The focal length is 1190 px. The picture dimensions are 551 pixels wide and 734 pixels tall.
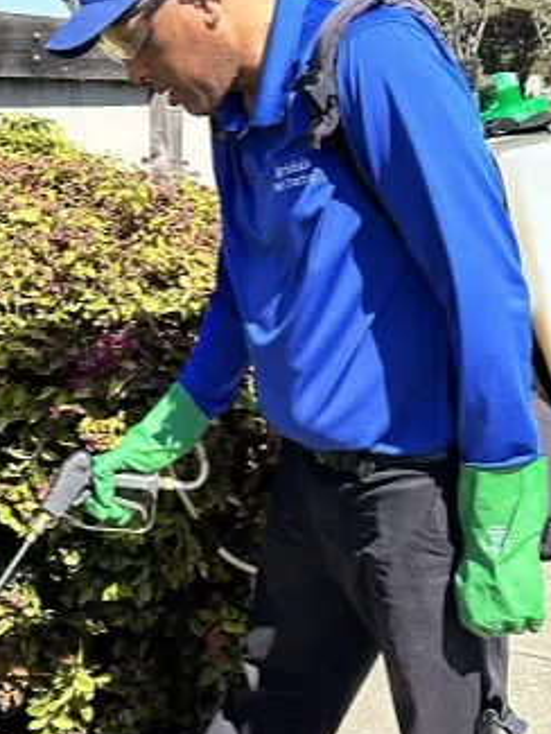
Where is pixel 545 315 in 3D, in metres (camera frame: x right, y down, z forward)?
(0.44, -0.09, 1.99)

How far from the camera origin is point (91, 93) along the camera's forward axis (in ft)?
20.9

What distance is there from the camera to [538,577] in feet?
6.25

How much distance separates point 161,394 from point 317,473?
689 mm

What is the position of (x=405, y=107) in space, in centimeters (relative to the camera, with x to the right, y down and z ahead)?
(19, -37, 172)

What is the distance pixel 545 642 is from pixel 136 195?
1.87 m

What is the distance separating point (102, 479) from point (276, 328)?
602 millimetres

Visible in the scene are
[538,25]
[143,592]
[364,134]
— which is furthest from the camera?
[538,25]

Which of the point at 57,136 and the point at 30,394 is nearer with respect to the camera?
the point at 30,394

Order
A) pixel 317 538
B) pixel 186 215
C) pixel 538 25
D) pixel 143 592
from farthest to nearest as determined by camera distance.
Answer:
pixel 538 25, pixel 186 215, pixel 143 592, pixel 317 538

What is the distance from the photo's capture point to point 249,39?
187 centimetres

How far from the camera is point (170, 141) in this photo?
280 inches

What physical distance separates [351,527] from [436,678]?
0.95 feet

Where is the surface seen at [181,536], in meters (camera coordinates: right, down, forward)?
(-0.21, 0.38, 2.67)

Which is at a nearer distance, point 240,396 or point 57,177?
point 240,396

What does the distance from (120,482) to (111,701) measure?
0.83 meters

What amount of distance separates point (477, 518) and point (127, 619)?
1.15 m

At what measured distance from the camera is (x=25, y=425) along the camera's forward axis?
2787mm

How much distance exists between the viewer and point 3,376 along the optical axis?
2859mm

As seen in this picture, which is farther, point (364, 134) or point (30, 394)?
point (30, 394)

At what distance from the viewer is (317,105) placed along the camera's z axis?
1795mm

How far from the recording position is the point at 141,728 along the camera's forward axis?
2.95 metres

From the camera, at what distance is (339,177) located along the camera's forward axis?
1.84m
